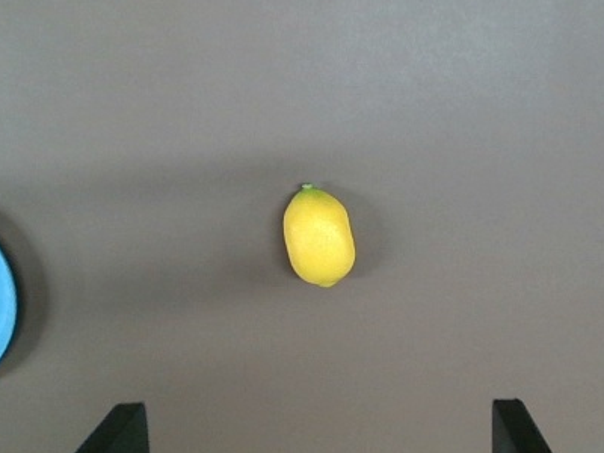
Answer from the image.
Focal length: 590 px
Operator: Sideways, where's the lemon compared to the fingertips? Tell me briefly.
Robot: Relative to the jaws, the side-to-side position of the lemon is 1.9 centimetres left.
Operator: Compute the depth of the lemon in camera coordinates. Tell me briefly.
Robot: The lemon has a depth from the camera of 49.3 centimetres.
